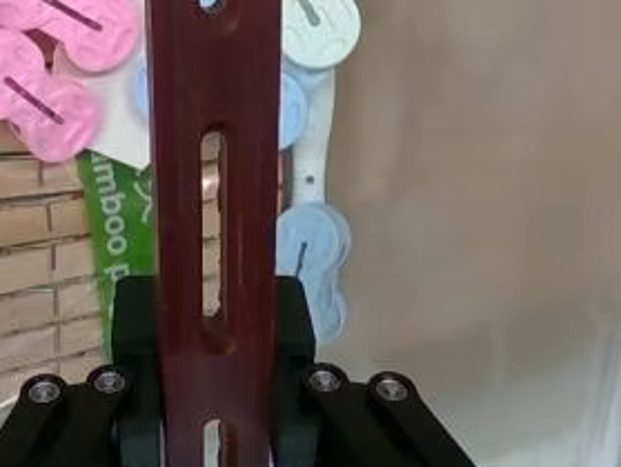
**Question:** Is it the case that pixel (582, 290) lies farther from the camera than pixel (212, 359)? Reply YES or NO.
**Answer:** YES

**Question:** Is pixel (348, 63) less than 7 in out from the lens? Reply YES or NO.
**Answer:** NO

**Question:** From the camera, how far is pixel (599, 303) (inches)?
**Answer:** 16.0 in

